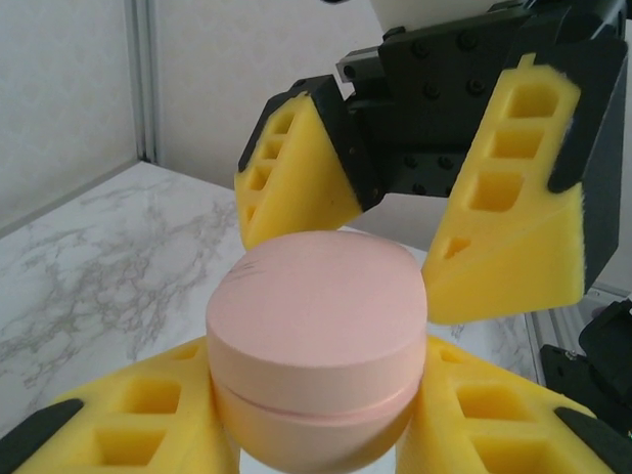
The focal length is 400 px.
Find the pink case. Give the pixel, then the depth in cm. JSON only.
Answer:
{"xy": [316, 341], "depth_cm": 6.3}

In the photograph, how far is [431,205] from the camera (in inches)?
28.10

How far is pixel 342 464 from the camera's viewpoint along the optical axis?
0.07m

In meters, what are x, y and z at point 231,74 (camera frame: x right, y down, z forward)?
(-0.149, -0.286, 0.704)

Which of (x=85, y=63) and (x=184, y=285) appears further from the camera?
(x=85, y=63)

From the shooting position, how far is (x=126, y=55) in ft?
2.27

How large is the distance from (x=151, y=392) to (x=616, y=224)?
11.5 centimetres

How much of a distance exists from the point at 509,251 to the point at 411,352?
0.03 m

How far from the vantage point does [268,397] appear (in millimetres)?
61

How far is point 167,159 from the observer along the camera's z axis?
0.84 metres

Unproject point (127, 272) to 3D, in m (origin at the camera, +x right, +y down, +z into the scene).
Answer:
(-0.243, 0.046, 0.512)

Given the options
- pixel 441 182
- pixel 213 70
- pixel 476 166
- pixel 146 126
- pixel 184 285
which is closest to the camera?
pixel 476 166

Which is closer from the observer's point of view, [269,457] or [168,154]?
[269,457]

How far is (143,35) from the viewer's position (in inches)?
27.22

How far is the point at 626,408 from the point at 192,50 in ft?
2.58

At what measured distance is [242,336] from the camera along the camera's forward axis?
0.06 m

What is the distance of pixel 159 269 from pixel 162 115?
0.40 m

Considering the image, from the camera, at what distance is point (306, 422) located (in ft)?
0.20
